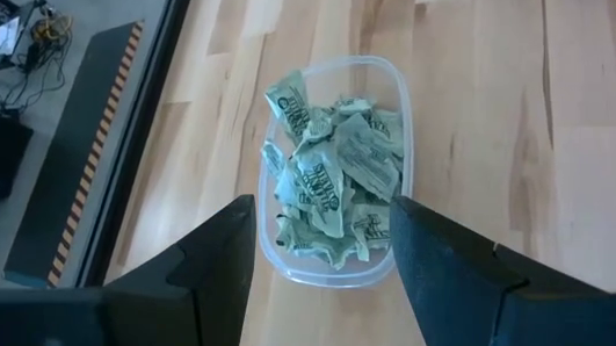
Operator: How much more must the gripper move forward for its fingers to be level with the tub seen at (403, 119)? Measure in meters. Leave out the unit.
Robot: 0.152
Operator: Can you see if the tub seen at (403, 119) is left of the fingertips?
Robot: nope
